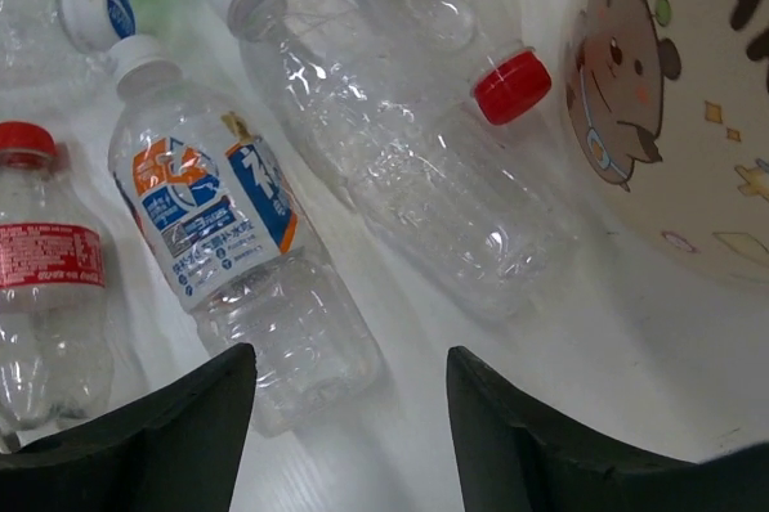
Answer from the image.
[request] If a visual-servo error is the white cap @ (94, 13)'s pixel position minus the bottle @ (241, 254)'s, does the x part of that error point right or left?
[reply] left
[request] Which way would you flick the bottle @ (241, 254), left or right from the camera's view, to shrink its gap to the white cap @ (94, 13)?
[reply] left
